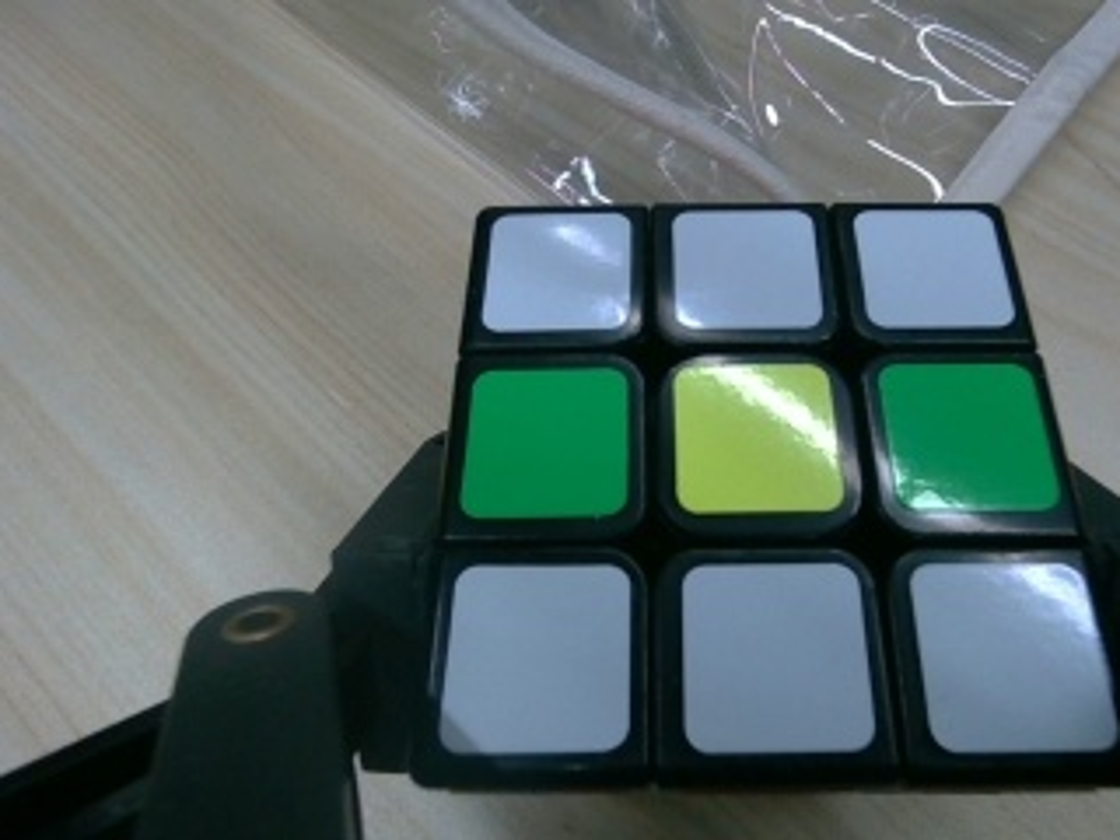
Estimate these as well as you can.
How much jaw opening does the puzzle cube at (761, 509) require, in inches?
2.4

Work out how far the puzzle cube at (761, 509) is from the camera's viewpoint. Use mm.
72

